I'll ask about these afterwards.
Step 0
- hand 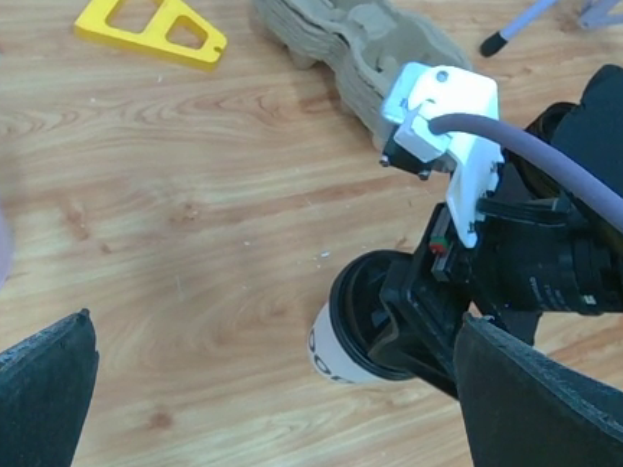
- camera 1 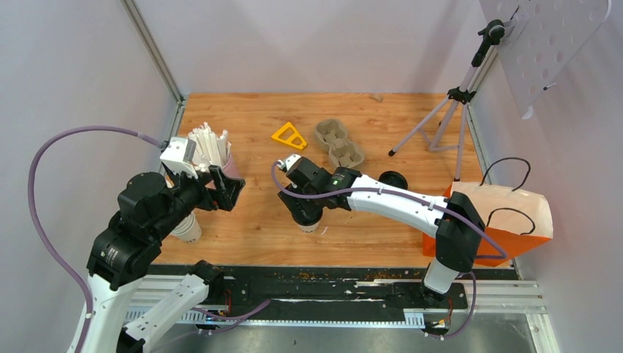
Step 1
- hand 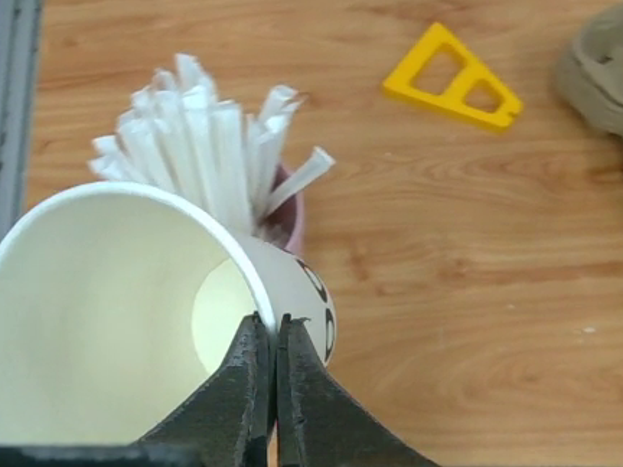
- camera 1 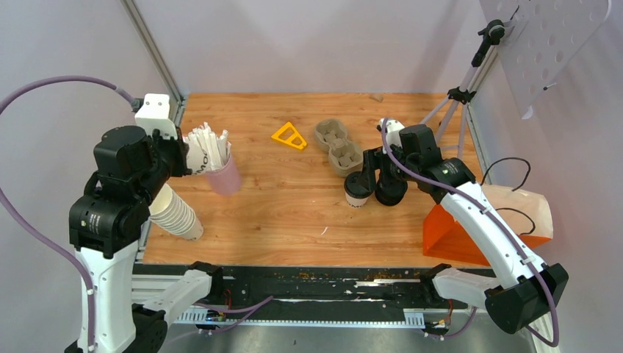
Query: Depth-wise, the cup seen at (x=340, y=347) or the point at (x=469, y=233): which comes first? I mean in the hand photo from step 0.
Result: point at (x=469, y=233)
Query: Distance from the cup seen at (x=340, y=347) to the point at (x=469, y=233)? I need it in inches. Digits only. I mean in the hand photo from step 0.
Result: 6.0
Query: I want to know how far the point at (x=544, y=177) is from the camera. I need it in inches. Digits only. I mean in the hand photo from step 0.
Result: 12.0
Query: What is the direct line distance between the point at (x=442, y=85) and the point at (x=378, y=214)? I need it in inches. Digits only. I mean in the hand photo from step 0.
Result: 12.0
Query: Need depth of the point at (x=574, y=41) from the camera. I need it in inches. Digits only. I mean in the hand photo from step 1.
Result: 22.3
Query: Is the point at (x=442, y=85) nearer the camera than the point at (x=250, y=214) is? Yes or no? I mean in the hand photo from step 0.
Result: Yes
